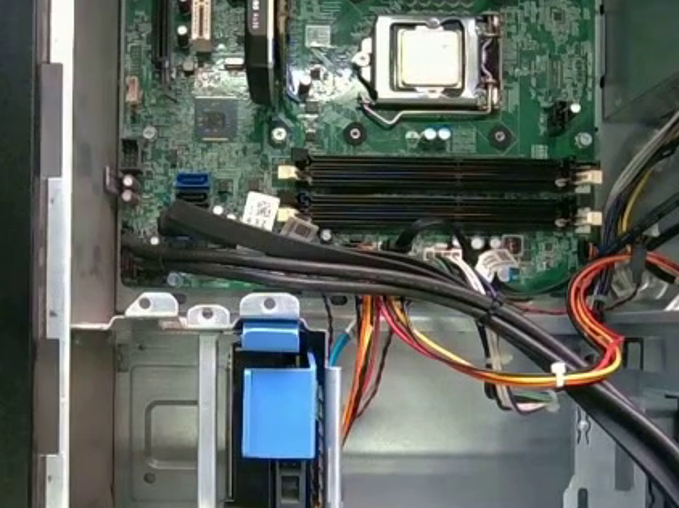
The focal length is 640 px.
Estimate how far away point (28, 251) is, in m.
0.17
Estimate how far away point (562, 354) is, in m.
0.25
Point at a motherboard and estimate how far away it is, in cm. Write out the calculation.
Position in the image: (333, 89)
Edge pixels: (121, 113), (596, 113)
Apparent size = 596 - 121 = 475 px
True size ≈ 24.6 cm
Depth = focal length * true size / apparent size = 640 * 24.6 / 475 = 33.1 cm
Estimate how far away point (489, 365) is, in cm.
27.8
